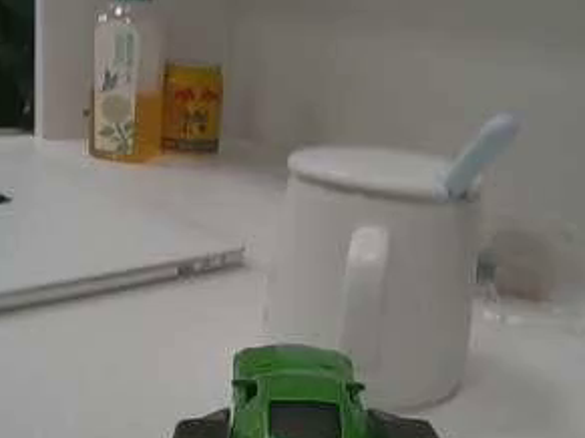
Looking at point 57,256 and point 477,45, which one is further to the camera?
point 477,45

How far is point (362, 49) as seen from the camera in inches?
30.94

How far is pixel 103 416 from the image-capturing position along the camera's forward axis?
0.298m

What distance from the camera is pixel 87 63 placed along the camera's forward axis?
0.818 m

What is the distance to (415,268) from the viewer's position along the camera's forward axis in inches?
12.23

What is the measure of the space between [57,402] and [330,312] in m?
0.114

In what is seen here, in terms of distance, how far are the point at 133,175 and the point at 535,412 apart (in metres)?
0.450

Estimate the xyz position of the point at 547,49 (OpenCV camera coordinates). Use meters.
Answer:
(0.201, -0.134, 0.636)

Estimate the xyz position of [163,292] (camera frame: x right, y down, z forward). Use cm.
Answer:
(-7.1, 4.1, 43.0)

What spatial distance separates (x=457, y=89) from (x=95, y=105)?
328 millimetres

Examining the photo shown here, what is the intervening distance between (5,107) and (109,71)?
79.87 inches

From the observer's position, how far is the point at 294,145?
876 mm

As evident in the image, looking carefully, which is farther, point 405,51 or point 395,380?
point 405,51

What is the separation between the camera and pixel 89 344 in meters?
0.358

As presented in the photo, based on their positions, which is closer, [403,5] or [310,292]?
[310,292]

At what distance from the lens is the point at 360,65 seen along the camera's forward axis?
790mm

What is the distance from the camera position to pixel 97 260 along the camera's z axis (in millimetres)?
438

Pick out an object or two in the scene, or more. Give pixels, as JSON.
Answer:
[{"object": "small green toy car", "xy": [304, 408]}]
